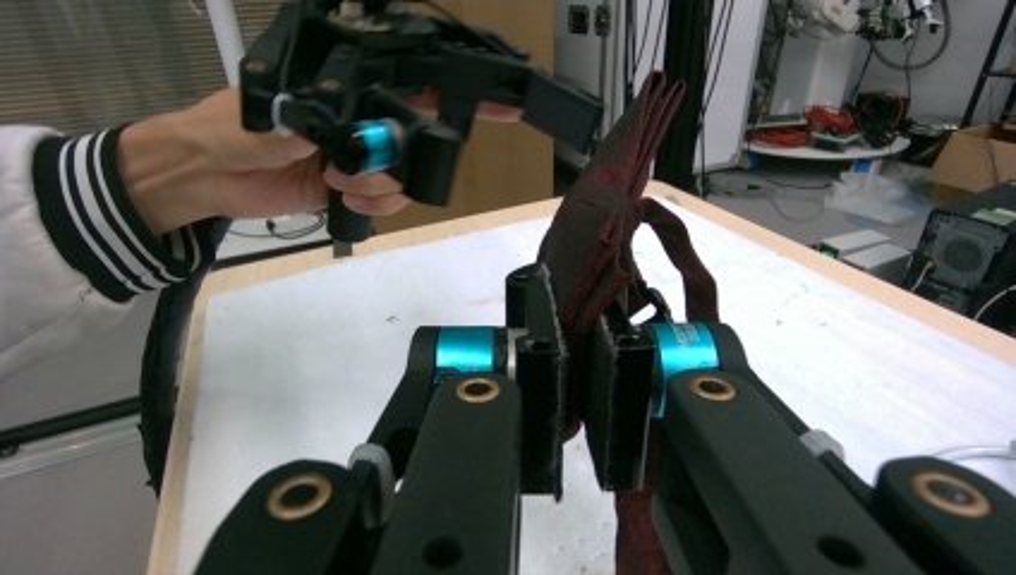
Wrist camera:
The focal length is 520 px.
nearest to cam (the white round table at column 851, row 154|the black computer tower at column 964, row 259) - The black computer tower.
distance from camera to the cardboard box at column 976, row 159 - 212.6 cm.
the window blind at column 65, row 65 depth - 206.2 cm.
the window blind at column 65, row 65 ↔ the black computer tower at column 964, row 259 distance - 312.8 cm.
